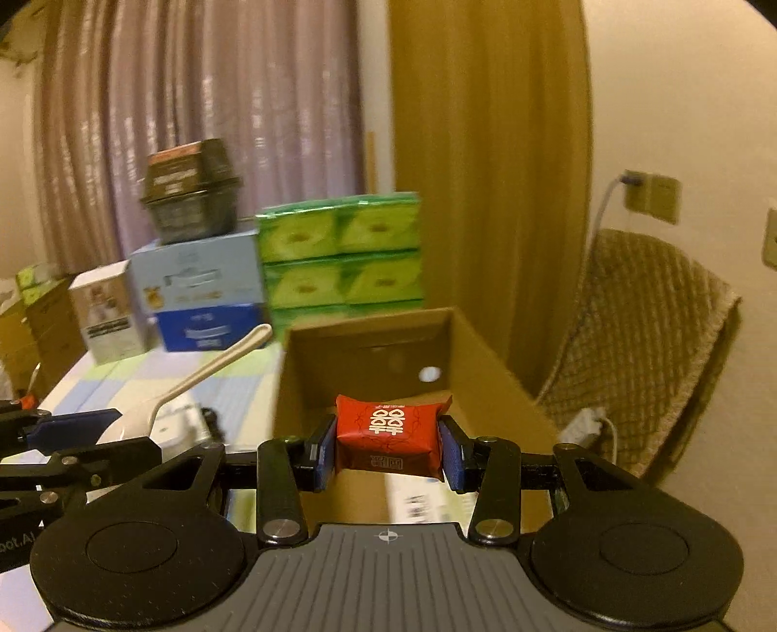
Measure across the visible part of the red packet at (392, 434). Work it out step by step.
Physical size: about 2.6 cm
Edge pixels: (391, 472), (393, 404)
Apparent size = sqrt((393 - 391)^2 + (472 - 404)^2) = 68 px
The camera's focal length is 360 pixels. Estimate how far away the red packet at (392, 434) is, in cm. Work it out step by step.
Depth = focal length * physical size / apparent size = 360 * 2.6 / 68 = 13.8 cm
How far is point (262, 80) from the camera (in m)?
1.212
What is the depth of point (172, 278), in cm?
57.9
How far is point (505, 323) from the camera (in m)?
0.919
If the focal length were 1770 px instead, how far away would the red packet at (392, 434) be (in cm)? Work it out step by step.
Depth = focal length * physical size / apparent size = 1770 * 2.6 / 68 = 67.7 cm
